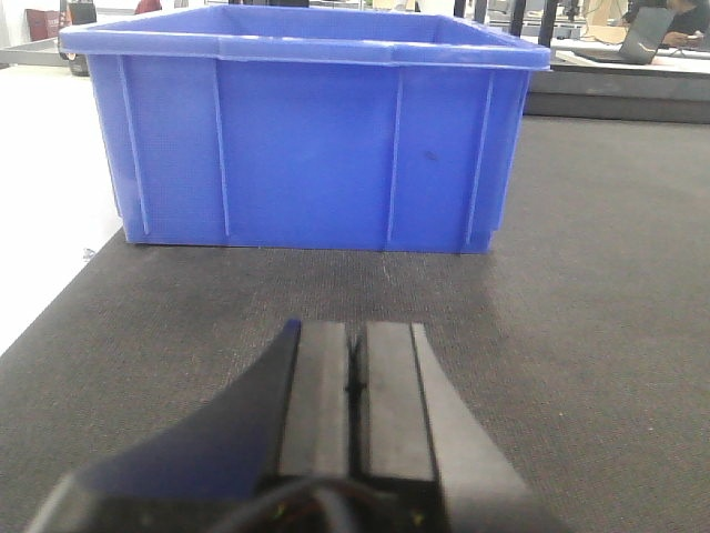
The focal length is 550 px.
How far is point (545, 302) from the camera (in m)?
0.41
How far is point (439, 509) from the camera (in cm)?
6.6
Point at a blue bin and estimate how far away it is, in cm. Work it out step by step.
Location: (262, 127)
Edge pixels: (101, 122), (516, 134)
Size in the image = √((516 − 101)² + (134 − 122)²) = 415 px
True size ≈ 31.8 cm
Depth = focal length × true size / size in the image = 550 × 31.8 / 415 = 42.1 cm
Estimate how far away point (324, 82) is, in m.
0.40
